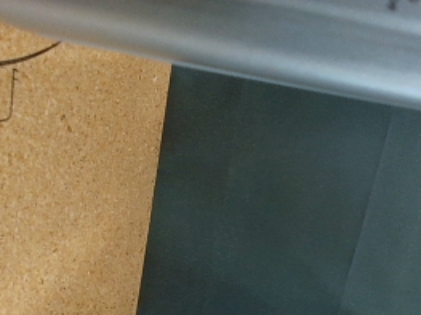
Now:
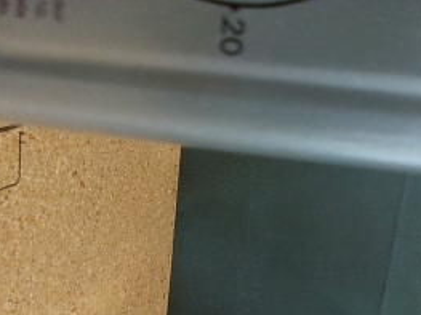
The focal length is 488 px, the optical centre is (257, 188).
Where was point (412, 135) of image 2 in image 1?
[375, 60]
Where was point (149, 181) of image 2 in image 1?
[133, 135]
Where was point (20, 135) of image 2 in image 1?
[13, 71]
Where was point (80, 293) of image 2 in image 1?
[62, 235]
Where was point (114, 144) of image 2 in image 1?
[101, 93]
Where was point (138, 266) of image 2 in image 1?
[118, 217]
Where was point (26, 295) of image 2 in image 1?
[11, 229]
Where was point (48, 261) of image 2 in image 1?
[34, 199]
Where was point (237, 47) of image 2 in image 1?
out of view
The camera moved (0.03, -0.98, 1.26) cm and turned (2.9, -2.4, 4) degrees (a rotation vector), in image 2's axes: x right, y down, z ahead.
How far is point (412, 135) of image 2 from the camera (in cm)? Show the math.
In image 1: (375, 60)
Lens distortion: small
With the camera's turn undone = (375, 60) rotated by (-2.9, 2.4, -4) degrees = (387, 76)
Disparity in y = 76 - 135 = -59 px
Pixels from centre = 76 - 188 = -112 px
Depth = (focal length * move down - pixels from centre * move ahead) / disparity = (488 * (-0.98) - (-112) * 1.26) / (-59) = (-478.24 - (-141.12)) / (-59) = -337.12 / (-59) = 5.7 cm
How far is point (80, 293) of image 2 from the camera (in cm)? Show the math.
In image 1: (62, 235)
Lens distortion: small
With the camera's turn undone = (62, 235) rotated by (-2.9, 2.4, -4) degrees = (89, 272)
Disparity in y = 272 - 293 = -21 px
Pixels from centre = 272 - 188 = 84 px
Depth = (focal length * move down - pixels from centre * move ahead) / disparity = (488 * (-0.98) - 84 * 1.26) / (-21) = (-478.24 - 105.84) / (-21) = -584.08 / (-21) = 27.8 cm
